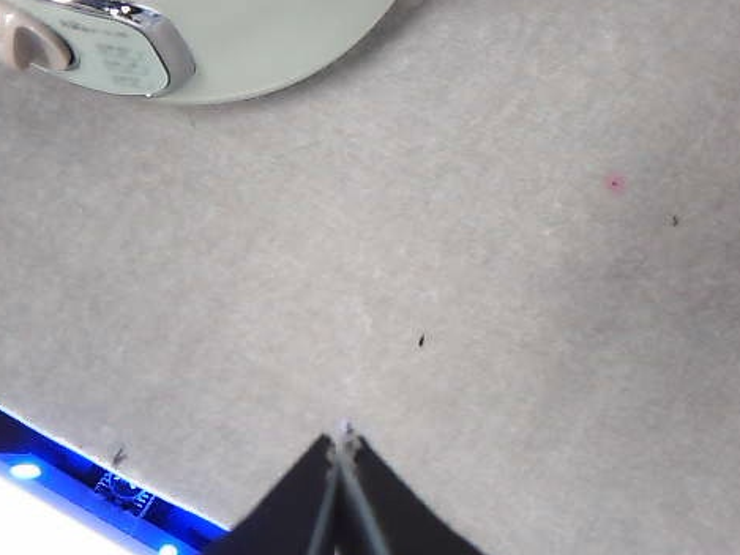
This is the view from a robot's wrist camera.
point column 115, row 396 → point column 679, row 502 length (centimeters) = 29
point column 486, row 212 depth value (centimeters) = 38
camera range to point column 499, row 201 (centimeters) = 38
point column 717, row 2 distance from viewpoint (centimeters) = 41
dist point column 71, row 114 to point column 486, row 212 (centimeters) = 22
3D dist point column 204, row 319 to point column 499, row 201 (centimeters) = 17
distance from camera to point column 71, row 114 (centimeters) = 38
